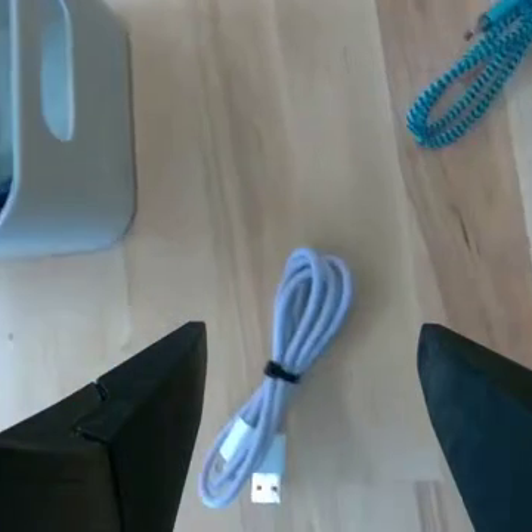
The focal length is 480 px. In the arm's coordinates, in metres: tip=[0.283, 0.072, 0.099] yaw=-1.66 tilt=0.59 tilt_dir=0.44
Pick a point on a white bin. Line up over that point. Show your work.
White bin: at (58, 37)
Spot straight below the gripper: (376, 348)
Offset right in the picture ≈ -0.113 m
Offset up in the picture ≈ 0.124 m
Picture right, in the arm's axes = (cos(yaw), sin(yaw)) = (cos(-1.66), sin(-1.66)) = (-0.089, -0.996)
Picture up, in the arm's axes = (-sin(yaw), cos(yaw)) = (0.996, -0.089)
Move = offset right × picture right + offset up × picture up = -0.113 × (-0.089, -0.996) + 0.124 × (0.996, -0.089) = (0.134, 0.102) m
New position = tip + move = (0.283, 0.072) + (0.134, 0.102) = (0.417, 0.174) m
Distance to move = √(0.134² + 0.102²) = 0.168 m
Lined up before the move (within 0.02 m)? 0.168 ≥ 0.02, so no
